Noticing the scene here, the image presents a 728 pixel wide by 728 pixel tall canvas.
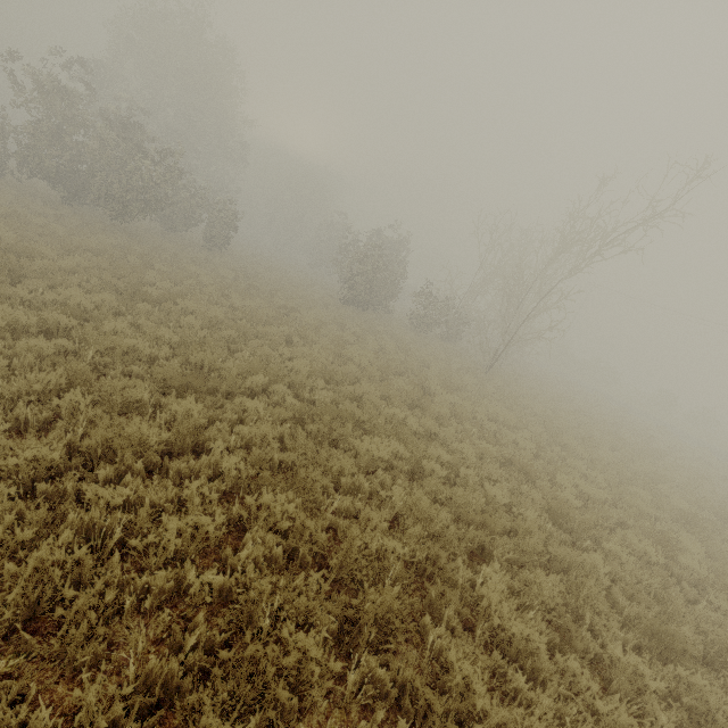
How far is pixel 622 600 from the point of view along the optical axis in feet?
19.7

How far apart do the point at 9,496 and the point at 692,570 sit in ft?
39.2

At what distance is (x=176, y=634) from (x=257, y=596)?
71cm

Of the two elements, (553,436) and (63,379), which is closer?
(63,379)

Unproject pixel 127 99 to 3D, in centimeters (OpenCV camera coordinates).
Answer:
(-1448, -1622, 2233)

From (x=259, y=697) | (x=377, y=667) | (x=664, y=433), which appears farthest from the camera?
(x=664, y=433)

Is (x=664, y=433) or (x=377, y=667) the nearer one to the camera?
(x=377, y=667)

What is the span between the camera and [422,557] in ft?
16.9

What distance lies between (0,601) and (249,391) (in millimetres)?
5350

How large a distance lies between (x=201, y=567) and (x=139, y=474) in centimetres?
168

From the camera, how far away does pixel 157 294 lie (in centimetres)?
1182

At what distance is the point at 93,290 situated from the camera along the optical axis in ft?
34.1

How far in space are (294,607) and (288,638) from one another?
633 mm

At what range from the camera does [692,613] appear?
640 centimetres

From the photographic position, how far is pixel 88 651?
288 cm

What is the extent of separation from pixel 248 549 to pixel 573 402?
23.7 meters

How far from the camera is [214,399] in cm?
735

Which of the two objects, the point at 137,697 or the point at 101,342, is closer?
the point at 137,697

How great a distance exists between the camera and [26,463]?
4.05m

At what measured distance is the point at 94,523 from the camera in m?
3.82

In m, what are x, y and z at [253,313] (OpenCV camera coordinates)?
(-4.17, -1.90, 13.68)

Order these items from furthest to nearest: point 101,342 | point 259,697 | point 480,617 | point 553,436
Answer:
point 553,436
point 101,342
point 480,617
point 259,697
